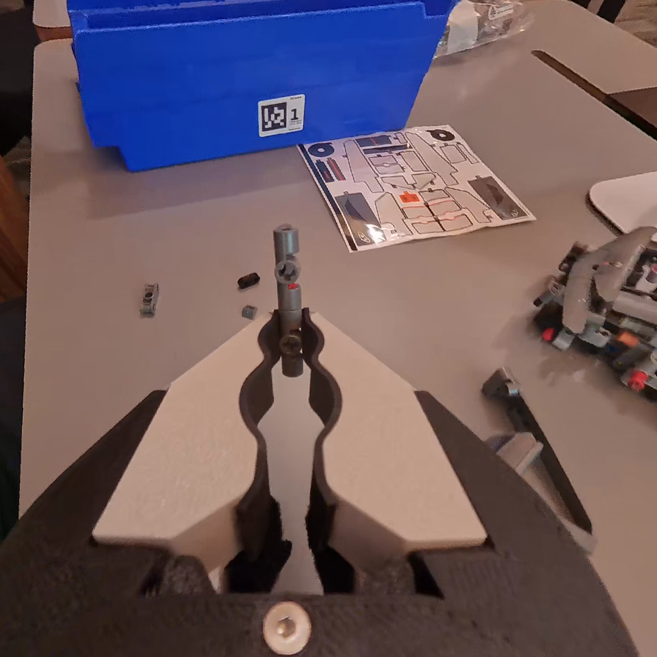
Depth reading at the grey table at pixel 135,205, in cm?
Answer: 31.0 centimeters
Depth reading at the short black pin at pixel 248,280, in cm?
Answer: 26.9 centimeters
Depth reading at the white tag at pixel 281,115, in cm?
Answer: 34.6 centimeters
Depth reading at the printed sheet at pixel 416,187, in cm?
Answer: 36.0 centimeters
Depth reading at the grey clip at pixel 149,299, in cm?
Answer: 24.9 centimeters
